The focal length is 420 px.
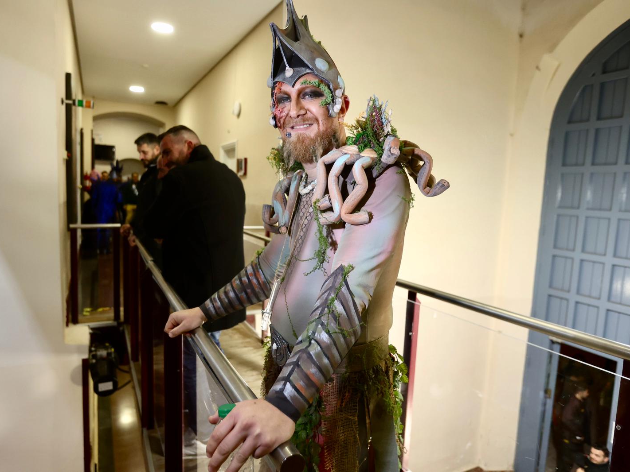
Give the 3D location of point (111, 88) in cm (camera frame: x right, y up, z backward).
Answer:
(-348, 252, -704)

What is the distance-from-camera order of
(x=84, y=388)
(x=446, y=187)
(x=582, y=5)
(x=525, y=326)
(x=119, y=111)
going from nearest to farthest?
(x=446, y=187)
(x=525, y=326)
(x=84, y=388)
(x=582, y=5)
(x=119, y=111)

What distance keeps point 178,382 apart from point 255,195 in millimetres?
2790

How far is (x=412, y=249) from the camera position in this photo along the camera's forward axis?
3639 mm

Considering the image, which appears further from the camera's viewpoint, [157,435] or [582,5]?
[582,5]

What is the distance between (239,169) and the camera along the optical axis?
4423 mm

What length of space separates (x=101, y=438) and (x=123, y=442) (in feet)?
1.50

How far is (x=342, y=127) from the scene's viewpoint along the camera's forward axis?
1.23m

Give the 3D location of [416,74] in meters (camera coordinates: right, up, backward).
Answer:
(0.82, 1.32, -3.43)

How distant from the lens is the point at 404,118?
3.44 metres

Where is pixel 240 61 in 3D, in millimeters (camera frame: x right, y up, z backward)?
(-757, 1778, -4244)

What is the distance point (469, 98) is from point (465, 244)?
131 cm

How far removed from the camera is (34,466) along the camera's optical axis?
103 inches

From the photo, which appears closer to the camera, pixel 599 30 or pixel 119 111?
pixel 599 30

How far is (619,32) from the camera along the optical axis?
318 cm

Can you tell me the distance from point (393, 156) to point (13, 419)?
289 centimetres

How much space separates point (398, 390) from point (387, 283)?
41 cm

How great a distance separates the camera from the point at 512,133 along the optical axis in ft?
13.2

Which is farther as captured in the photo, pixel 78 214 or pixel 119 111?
pixel 119 111

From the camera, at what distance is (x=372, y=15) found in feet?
10.4

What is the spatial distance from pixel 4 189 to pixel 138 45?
3.00 meters

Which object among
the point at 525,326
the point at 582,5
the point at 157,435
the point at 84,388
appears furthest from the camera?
the point at 582,5

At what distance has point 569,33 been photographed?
3441 millimetres
